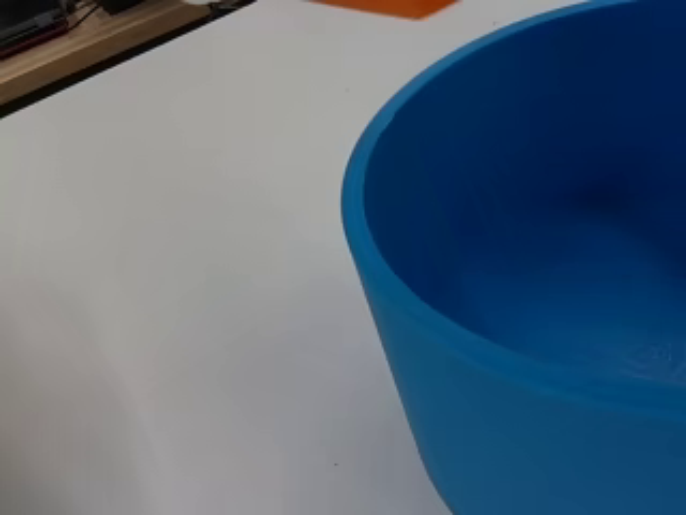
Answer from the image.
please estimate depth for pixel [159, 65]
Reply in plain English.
Looks like 0.553m.
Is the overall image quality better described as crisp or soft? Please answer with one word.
Soft
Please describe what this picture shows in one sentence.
The picture shows a close view of part of a blue, open-topped, rounded container on a plain white surface, with part of an orange object visible at the top edge.
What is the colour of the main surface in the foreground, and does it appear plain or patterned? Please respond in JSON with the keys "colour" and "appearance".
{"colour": "white", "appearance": "plain"}
